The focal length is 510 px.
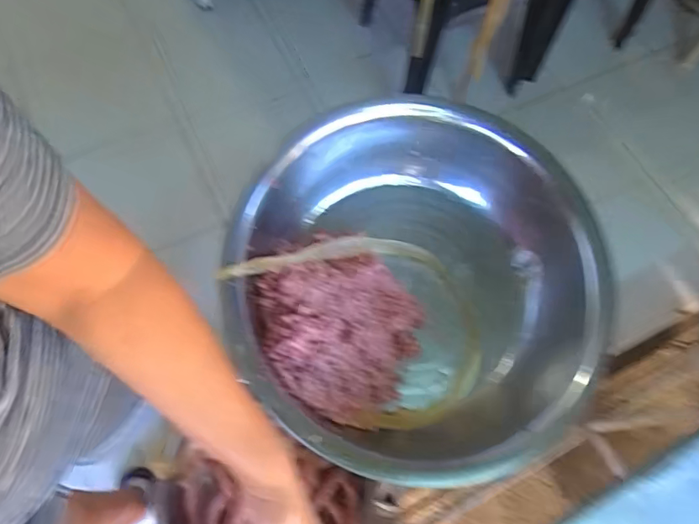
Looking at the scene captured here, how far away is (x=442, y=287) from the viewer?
3.014ft

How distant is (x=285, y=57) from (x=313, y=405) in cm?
128.5

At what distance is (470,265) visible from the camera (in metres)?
0.943

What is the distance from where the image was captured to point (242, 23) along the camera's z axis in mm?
1697

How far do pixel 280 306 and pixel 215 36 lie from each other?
1299 millimetres

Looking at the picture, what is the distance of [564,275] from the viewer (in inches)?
34.11

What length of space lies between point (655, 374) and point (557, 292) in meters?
0.667

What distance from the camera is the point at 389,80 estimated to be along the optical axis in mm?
1746

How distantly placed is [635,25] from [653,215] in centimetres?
72.3

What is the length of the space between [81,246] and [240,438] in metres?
0.197

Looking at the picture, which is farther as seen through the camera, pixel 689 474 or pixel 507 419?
pixel 507 419

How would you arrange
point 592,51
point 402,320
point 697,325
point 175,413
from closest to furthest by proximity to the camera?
point 175,413
point 402,320
point 697,325
point 592,51

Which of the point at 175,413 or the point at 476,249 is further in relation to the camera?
the point at 476,249

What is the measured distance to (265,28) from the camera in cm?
169.5

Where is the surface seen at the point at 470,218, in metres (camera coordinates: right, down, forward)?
(0.226, -0.080, 0.939)

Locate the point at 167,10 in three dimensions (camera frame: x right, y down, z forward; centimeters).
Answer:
(-62.3, -86.3, 174.3)

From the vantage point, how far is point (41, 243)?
0.923 ft

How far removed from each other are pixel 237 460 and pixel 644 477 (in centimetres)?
47.9

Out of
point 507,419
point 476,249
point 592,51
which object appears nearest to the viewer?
point 507,419

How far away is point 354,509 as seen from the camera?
1.030m

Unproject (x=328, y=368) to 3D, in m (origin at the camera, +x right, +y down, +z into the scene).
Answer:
(-0.030, 0.158, 0.751)

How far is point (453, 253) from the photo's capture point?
0.955 metres
